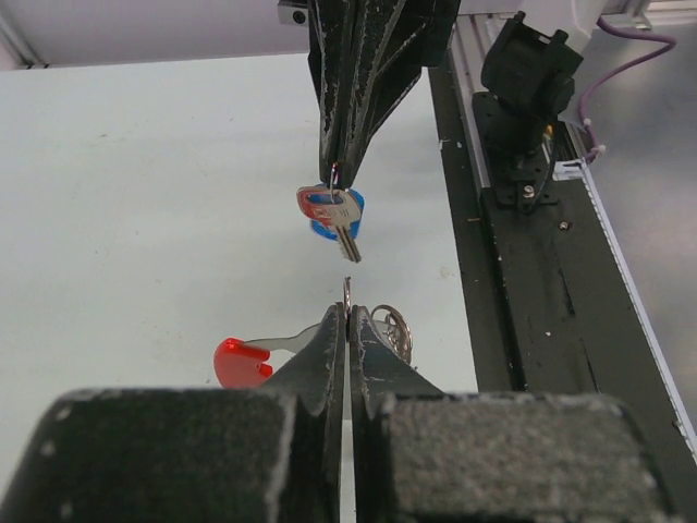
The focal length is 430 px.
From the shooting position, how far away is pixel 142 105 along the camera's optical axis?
0.63 metres

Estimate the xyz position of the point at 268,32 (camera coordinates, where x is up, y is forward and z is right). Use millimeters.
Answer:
(394, 716, -142)

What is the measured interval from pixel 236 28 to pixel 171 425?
81.3 centimetres

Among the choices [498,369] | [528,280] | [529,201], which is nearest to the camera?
[498,369]

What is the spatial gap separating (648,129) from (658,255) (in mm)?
200

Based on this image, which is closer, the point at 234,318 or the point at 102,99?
the point at 234,318

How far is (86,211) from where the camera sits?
20.58 inches

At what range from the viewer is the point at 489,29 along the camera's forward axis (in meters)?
0.68

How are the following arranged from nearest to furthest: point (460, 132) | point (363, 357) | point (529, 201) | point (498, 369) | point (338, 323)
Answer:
point (363, 357)
point (338, 323)
point (498, 369)
point (529, 201)
point (460, 132)

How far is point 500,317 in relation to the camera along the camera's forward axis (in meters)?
0.42

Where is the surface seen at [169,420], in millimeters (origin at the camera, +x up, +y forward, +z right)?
(-12, 33, -14)

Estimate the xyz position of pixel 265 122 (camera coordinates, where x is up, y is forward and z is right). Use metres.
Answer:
(0.198, 0.592, -0.122)

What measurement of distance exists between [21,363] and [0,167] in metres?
0.31

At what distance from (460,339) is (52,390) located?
1.288ft

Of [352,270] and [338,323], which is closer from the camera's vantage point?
[338,323]

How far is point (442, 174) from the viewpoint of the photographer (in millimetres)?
521

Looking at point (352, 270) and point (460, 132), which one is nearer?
point (352, 270)

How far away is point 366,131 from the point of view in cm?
15.8

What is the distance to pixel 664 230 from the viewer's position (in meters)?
0.46

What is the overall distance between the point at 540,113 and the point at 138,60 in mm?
695

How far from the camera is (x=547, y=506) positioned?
0.03m

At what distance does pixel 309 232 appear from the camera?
0.48 meters

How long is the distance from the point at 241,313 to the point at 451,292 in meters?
0.22
